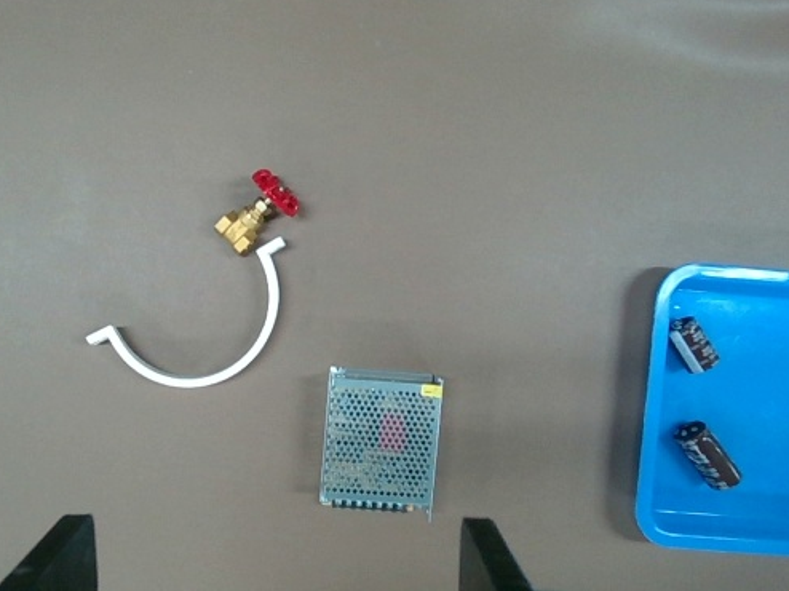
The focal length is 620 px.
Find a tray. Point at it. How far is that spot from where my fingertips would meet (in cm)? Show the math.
Where the fingertips would meet: pixel (277, 550), depth ≈ 16.4 cm
Tray: pixel (654, 406), depth ≈ 55.8 cm
Ahead = object depth - fingertip depth = 55.8 - 16.4 = 39.4 cm
Right of the fingertips ≈ 31.6 cm
Down from the fingertips ≈ 1.9 cm
Distance = sqrt(ahead^2 + right^2 + down^2) = sqrt(39.4^2 + 31.6^2 + 1.9^2) = 50.5 cm
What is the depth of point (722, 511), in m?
0.595
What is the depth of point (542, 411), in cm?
59.0
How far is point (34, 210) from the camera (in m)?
0.572
